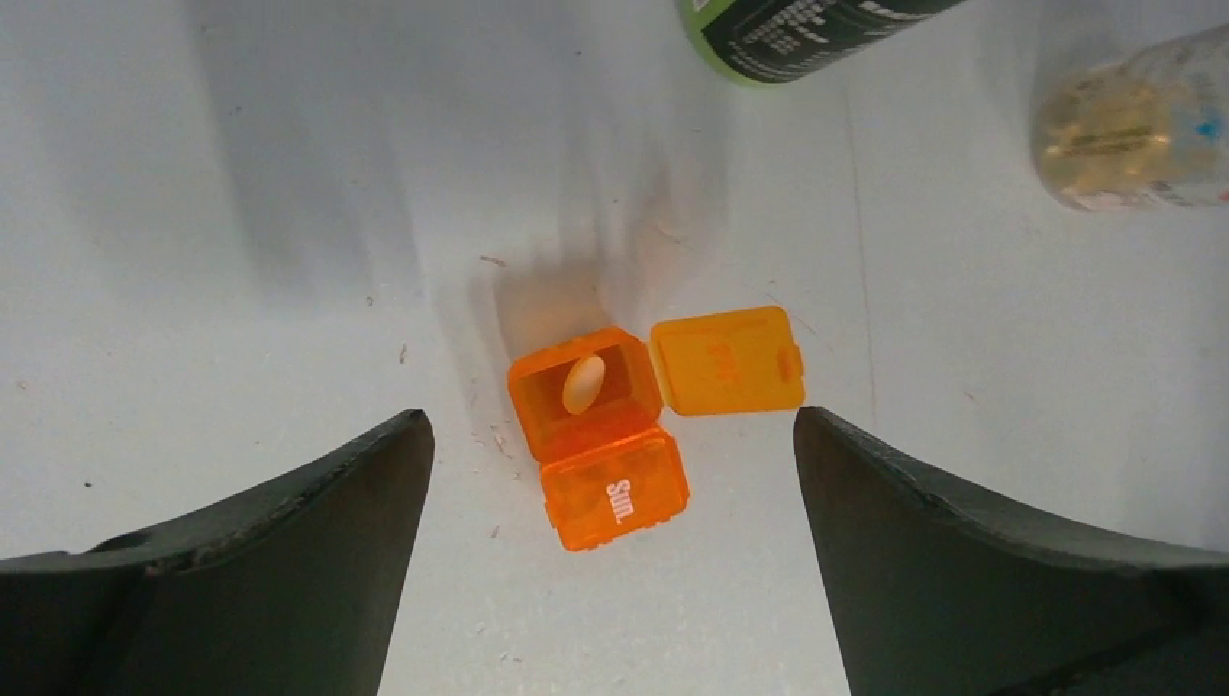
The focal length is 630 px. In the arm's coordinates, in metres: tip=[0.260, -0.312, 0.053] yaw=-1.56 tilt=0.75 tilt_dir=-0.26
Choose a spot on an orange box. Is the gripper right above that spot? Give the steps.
Orange box: pixel (615, 495)
Spot straight below the gripper: (586, 397)
Gap right in the picture: about 0.006 m
Gap up in the picture: about -0.026 m
Picture right, in the arm's axes = (cos(yaw), sin(yaw)) = (cos(-1.56), sin(-1.56)) = (0.011, -1.000)
Picture up, in the arm's axes = (-sin(yaw), cos(yaw)) = (1.000, 0.011)
Move = gap right * picture right + gap up * picture up = 0.006 * (0.011, -1.000) + (-0.026) * (1.000, 0.011) = (-0.026, -0.006) m
New position = tip + move = (0.260, -0.312) + (-0.026, -0.006) = (0.234, -0.318) m
Distance to move = sqrt((-0.026)^2 + (-0.006)^2) = 0.027 m
Lined up (within 0.02 m)? 0.027 >= 0.02, so no
